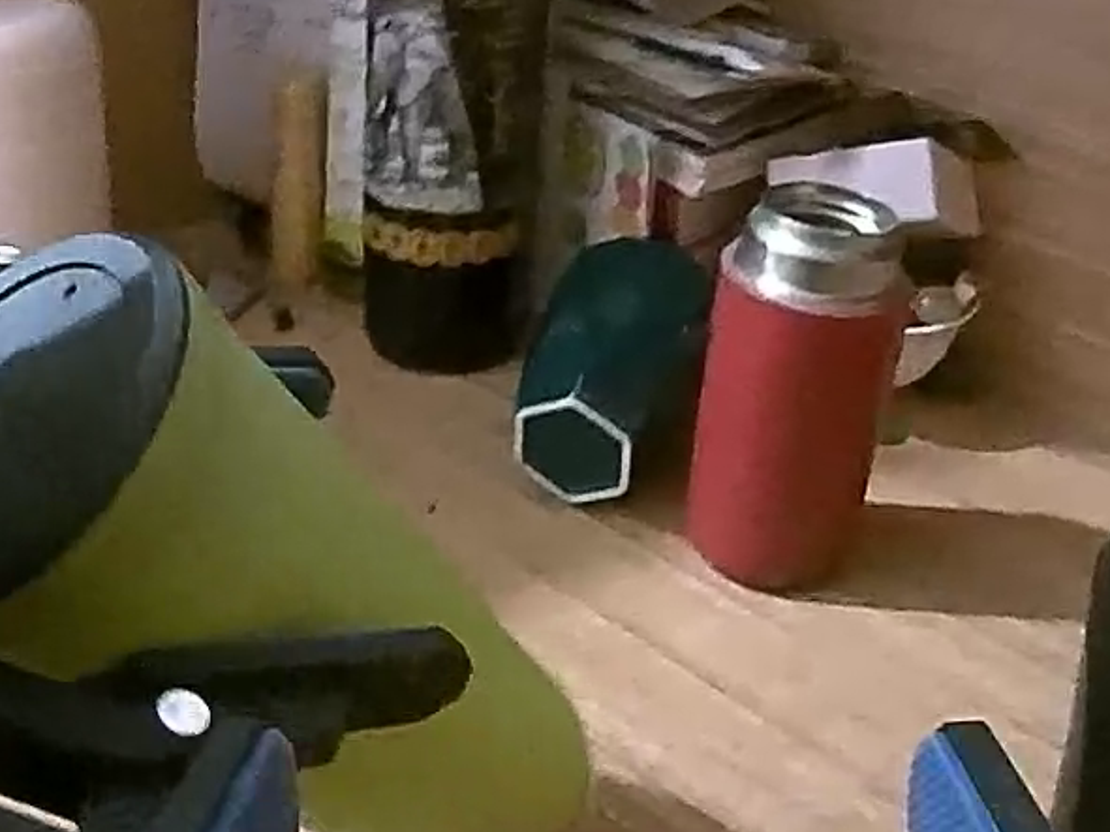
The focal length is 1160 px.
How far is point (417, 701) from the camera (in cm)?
16.8
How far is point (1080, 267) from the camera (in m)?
0.478
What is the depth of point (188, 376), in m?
0.135
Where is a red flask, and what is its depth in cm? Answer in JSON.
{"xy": [808, 316], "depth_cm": 33.3}
